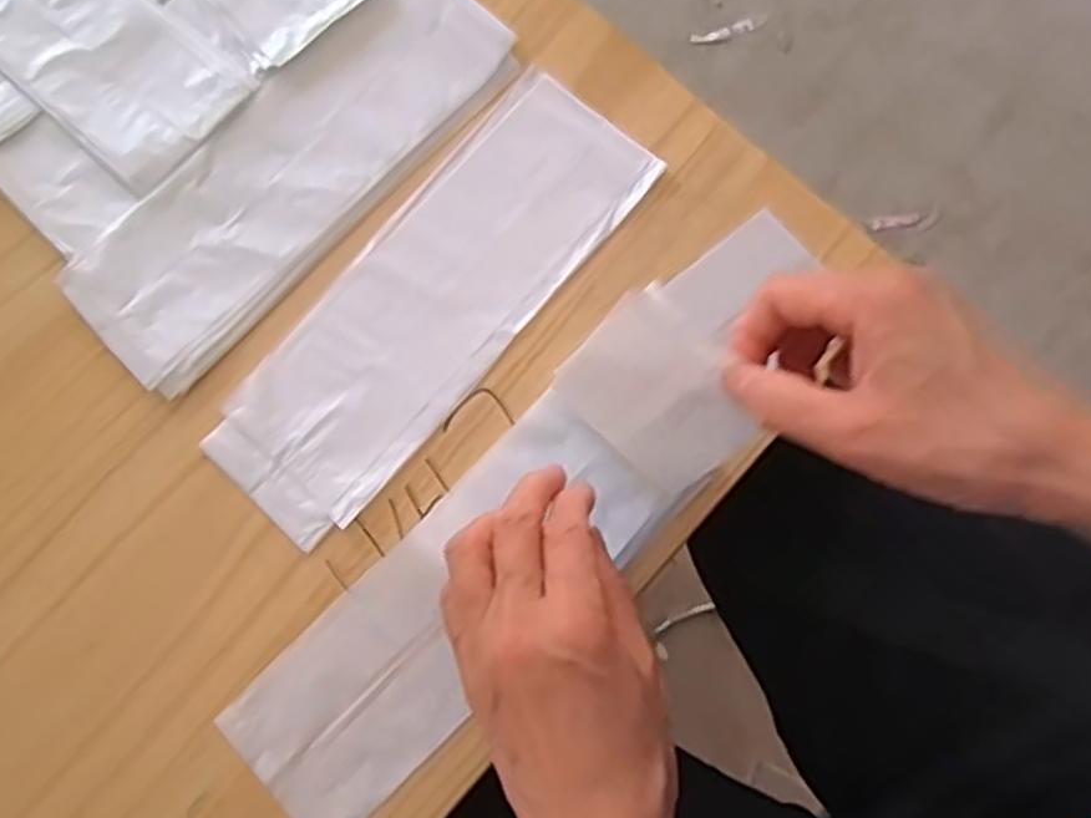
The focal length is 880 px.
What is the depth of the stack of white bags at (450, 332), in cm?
44.6
